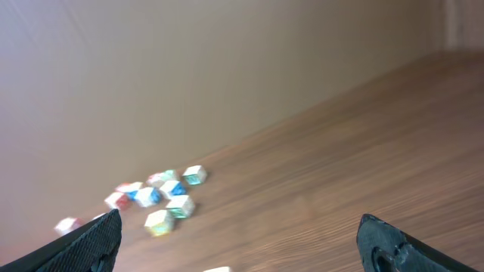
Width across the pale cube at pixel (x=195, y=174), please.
~49 millimetres
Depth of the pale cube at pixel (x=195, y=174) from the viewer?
~528 millimetres
